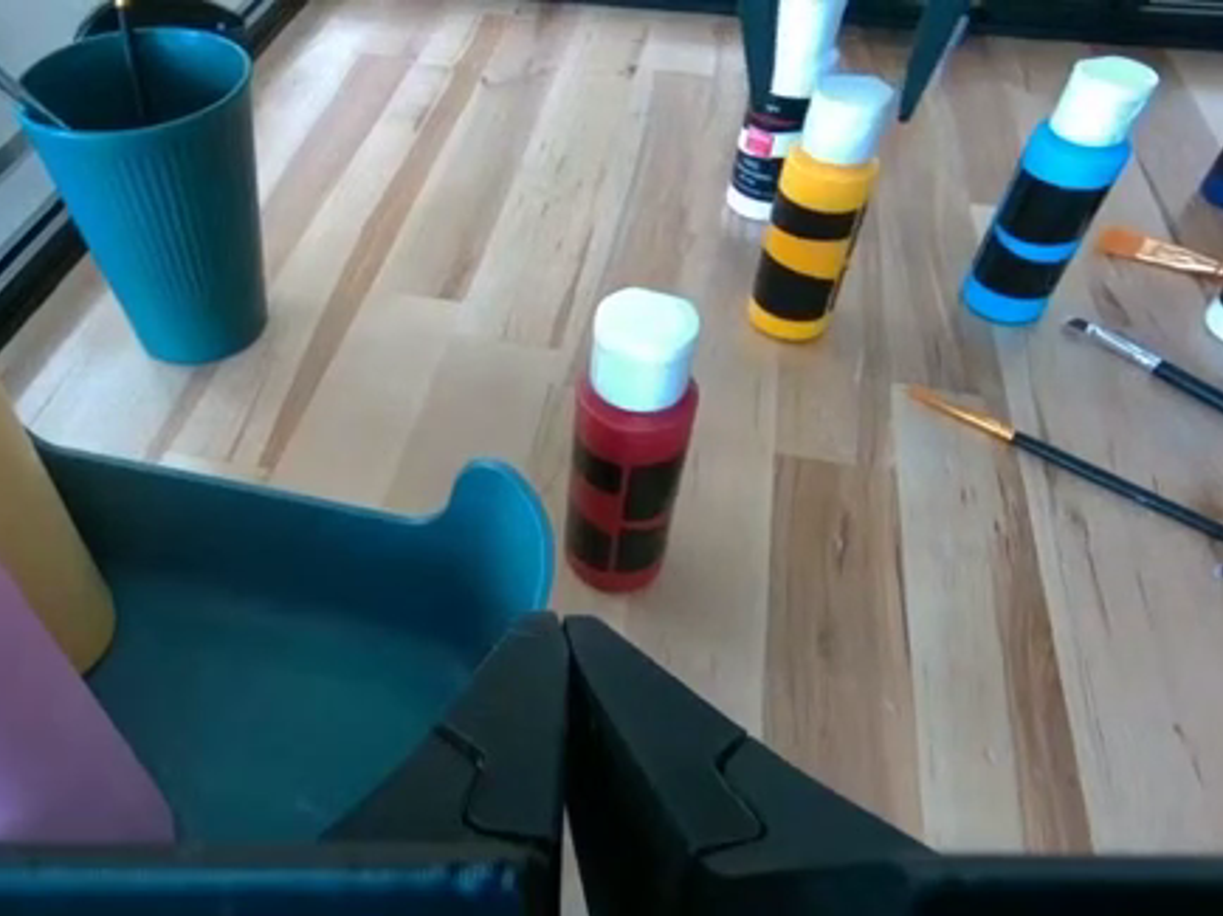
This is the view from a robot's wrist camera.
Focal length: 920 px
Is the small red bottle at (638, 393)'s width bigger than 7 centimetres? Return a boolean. false
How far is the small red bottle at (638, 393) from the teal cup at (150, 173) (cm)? about 18.3 centimetres
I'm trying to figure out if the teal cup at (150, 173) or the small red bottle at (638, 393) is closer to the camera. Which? the small red bottle
